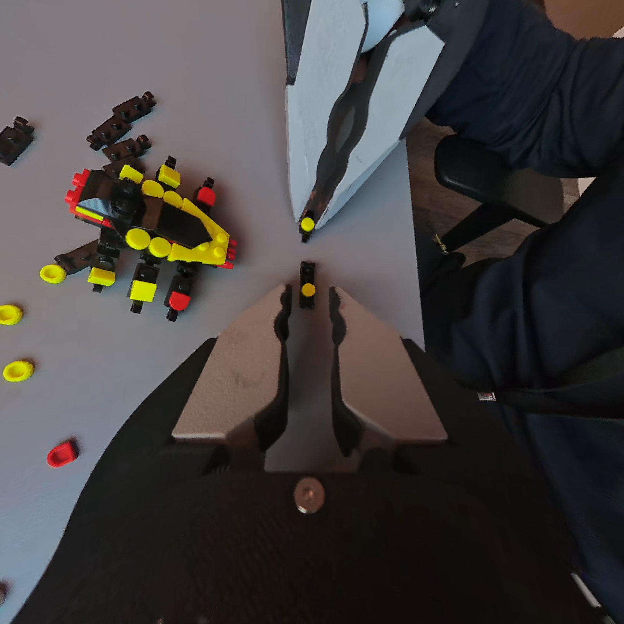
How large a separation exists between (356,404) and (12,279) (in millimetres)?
151

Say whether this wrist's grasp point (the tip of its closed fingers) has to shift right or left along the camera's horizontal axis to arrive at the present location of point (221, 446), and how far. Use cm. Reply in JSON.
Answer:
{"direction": "left", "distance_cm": 2.1}

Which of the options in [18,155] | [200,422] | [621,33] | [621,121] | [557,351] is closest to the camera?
[200,422]

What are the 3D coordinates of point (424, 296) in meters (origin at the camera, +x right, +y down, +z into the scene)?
(0.151, -0.021, 0.350)

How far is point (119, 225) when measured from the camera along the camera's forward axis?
0.102 meters

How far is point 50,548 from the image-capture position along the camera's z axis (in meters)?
0.101

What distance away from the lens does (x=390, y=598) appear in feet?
0.127

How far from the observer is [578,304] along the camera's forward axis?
0.681ft

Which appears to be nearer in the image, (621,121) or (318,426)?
(318,426)

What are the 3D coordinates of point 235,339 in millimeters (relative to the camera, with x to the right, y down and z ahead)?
(-28, 10, 94)

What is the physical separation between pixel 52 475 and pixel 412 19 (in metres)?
0.252

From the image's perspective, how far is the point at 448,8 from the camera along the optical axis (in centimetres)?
11.6

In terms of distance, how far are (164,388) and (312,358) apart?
9.0 cm

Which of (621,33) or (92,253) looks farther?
(621,33)

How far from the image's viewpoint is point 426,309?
0.328 meters

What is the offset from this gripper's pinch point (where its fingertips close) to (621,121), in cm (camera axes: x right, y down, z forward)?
(28.7, -16.2, 9.1)

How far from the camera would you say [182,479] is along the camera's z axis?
0.182 ft

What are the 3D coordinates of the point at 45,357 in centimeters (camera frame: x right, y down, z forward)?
(-11.3, 1.9, 11.1)

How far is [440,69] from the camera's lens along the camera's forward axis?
5.00 inches

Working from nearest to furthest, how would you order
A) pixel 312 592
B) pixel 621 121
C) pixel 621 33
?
pixel 312 592 → pixel 621 121 → pixel 621 33

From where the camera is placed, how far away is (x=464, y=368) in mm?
264

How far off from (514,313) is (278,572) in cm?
28.4

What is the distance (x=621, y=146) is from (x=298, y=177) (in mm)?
328

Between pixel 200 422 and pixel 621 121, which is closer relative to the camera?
pixel 200 422

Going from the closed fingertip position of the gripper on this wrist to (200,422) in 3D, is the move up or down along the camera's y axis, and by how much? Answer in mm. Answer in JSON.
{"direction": "down", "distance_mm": 43}

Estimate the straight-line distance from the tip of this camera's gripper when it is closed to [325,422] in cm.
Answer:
7.8

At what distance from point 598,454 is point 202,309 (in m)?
0.276
